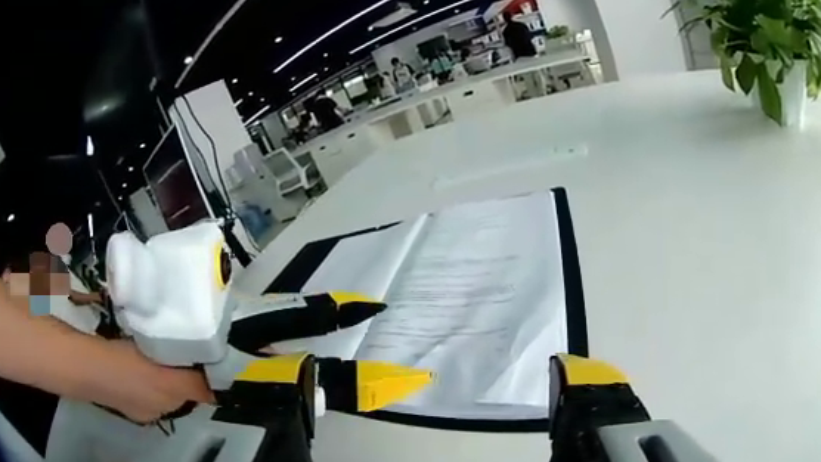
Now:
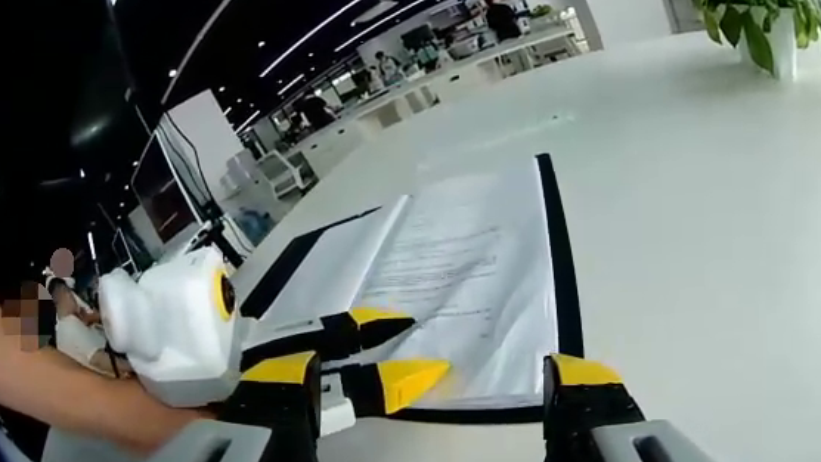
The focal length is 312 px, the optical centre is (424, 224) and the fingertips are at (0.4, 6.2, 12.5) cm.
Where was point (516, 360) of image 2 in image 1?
[530, 376]
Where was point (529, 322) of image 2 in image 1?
[542, 344]
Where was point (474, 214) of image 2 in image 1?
[493, 240]
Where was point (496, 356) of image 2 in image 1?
[511, 371]
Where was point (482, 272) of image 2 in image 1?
[500, 298]
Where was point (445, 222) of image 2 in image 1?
[464, 244]
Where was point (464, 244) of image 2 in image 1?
[482, 267]
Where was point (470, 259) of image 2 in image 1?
[488, 283]
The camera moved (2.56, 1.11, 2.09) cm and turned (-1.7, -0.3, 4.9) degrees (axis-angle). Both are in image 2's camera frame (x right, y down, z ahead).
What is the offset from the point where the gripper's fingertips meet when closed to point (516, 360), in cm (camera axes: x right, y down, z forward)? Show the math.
Match in image 1: (530, 376)
Lens distortion: too large to triangulate
Depth by eye ~ 15.8 cm
Right of the camera ~ 5.2 cm
Down from the camera ~ 7.6 cm
Offset = (right, down, depth) - fingertips = (5.2, 7.6, 15.8) - (0.4, 6.2, 12.5) = (4.8, 1.4, 3.3) cm
Would the fingertips close on that exact spot? no
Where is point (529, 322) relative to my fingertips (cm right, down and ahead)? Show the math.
Match in image 1: (542, 344)
Lens distortion: too large to triangulate
Depth by eye ~ 17.5 cm
Right of the camera ~ 6.3 cm
Down from the camera ~ 5.9 cm
Offset = (right, down, depth) - fingertips = (6.3, 5.9, 17.5) - (0.4, 6.2, 12.5) = (5.9, -0.3, 5.0) cm
Would the fingertips close on that exact spot? no
